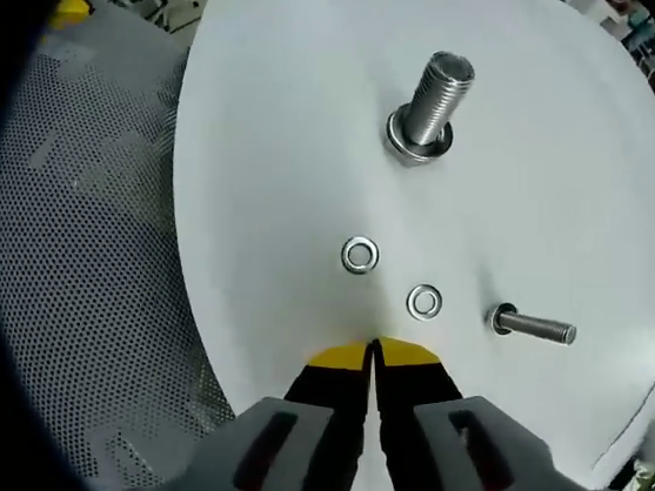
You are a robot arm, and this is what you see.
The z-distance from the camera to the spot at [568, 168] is 0.119 m.
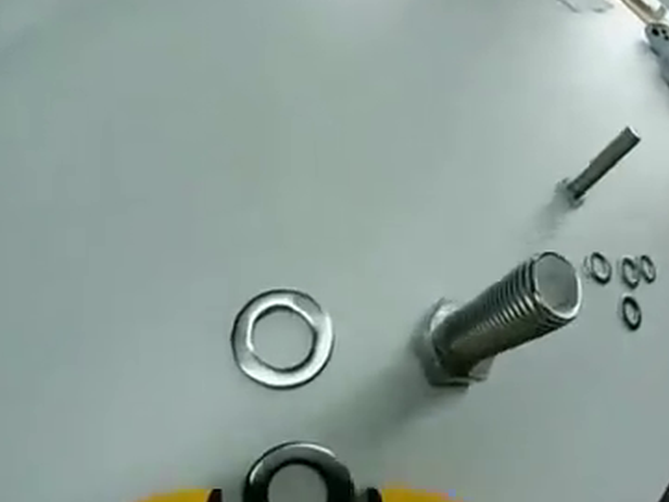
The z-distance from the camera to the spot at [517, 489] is 0.123 m.
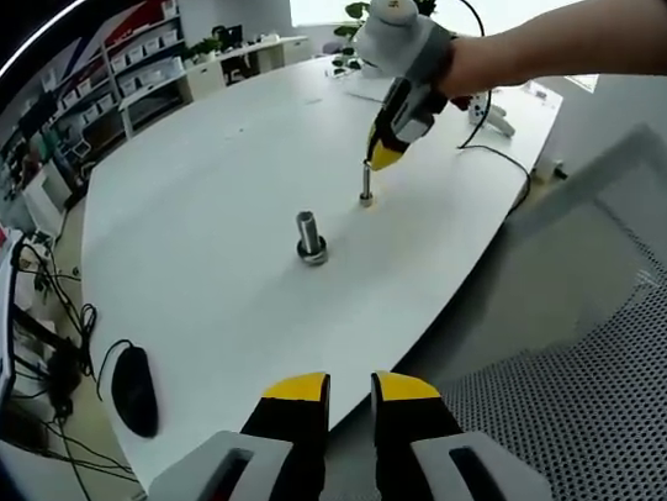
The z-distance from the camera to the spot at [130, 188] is 0.500 m.
